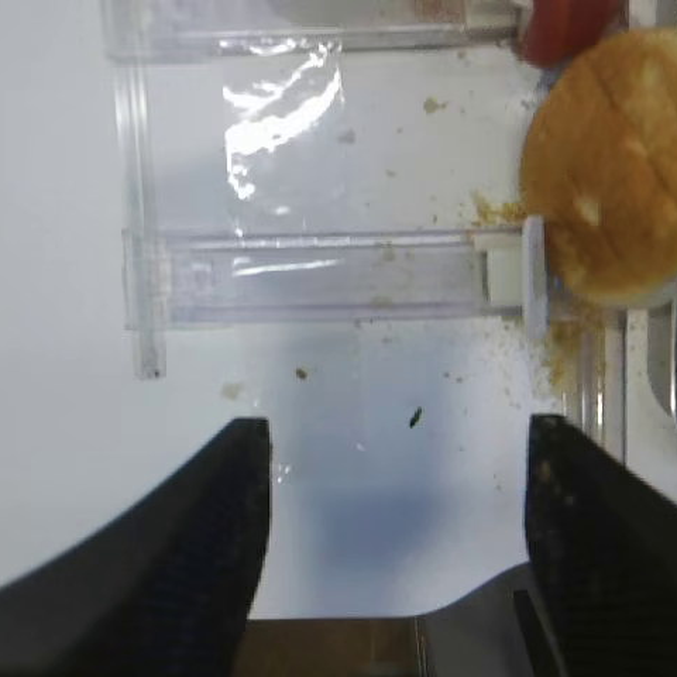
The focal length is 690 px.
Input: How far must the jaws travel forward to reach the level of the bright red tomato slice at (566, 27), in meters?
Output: Close to 0.123 m.
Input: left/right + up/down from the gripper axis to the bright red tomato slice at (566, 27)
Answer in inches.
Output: It's 2.1 in right and 2.8 in up in the gripper's frame.
